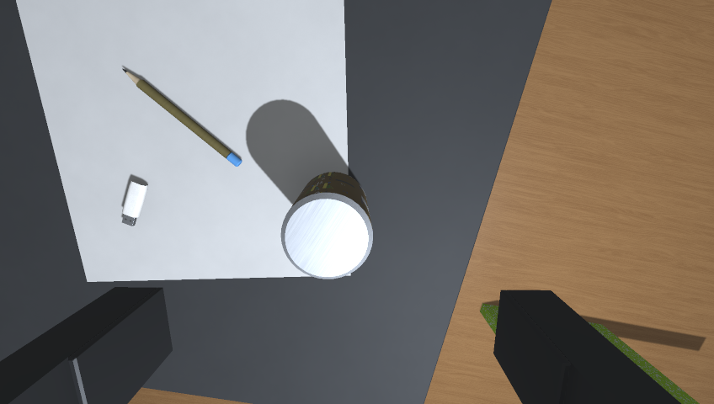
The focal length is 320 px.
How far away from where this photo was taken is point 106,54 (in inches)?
12.39

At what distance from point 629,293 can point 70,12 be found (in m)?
2.03

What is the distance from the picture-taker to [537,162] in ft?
4.30

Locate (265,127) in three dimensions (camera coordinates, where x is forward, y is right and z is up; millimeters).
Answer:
(335, -97, 79)

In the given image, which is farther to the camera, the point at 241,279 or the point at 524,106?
the point at 524,106

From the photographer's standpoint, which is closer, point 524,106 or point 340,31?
point 340,31

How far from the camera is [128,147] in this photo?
33.8cm

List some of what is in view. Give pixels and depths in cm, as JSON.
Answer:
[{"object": "can", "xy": [328, 227], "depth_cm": 24.9}, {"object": "plug", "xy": [134, 201], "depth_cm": 34.2}, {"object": "pen", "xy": [184, 119], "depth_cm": 32.3}]

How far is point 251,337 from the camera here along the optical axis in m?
0.40

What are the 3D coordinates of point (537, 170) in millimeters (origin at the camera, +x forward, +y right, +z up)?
(1319, 751, 131)

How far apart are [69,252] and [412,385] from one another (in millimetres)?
450

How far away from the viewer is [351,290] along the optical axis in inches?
15.18

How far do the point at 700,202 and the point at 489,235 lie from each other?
0.92 metres

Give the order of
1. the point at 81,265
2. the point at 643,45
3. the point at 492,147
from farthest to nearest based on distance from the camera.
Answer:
the point at 643,45, the point at 81,265, the point at 492,147

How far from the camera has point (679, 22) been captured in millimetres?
1189

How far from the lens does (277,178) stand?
0.35 metres

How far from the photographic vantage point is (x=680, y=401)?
1079 millimetres

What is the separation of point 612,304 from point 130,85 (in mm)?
1935
